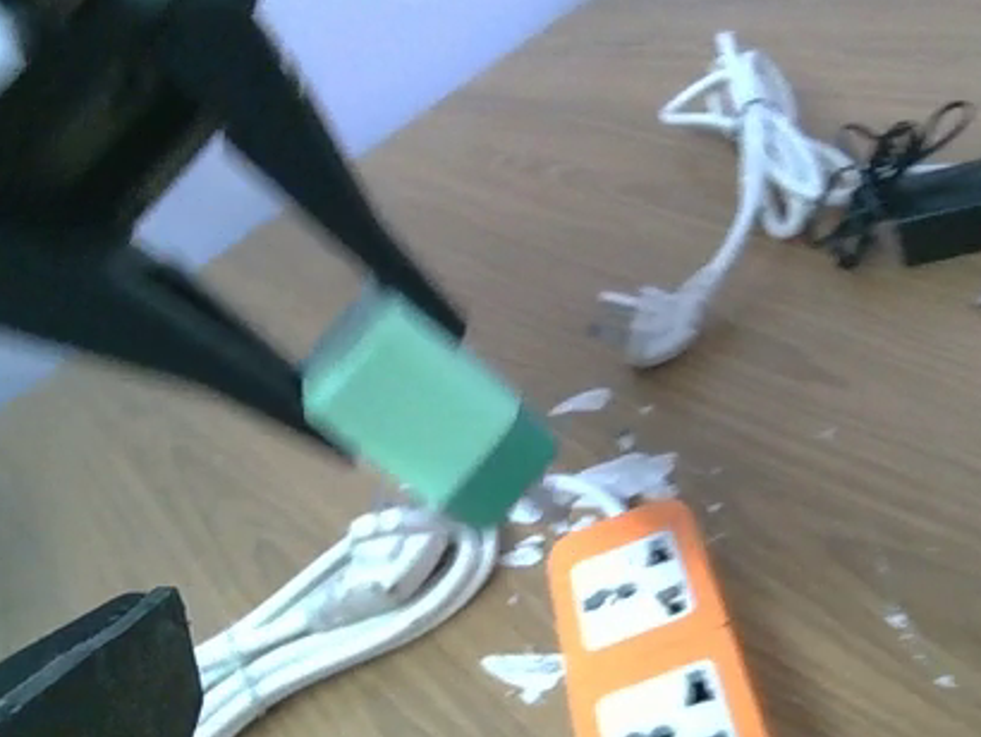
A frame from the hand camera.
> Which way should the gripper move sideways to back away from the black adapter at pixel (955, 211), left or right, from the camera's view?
Left.
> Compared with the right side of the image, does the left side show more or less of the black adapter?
Less.
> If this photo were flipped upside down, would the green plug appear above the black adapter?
Yes.
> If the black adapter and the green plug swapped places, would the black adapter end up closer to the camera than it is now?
Yes.
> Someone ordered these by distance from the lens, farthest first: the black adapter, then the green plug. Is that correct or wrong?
Correct.
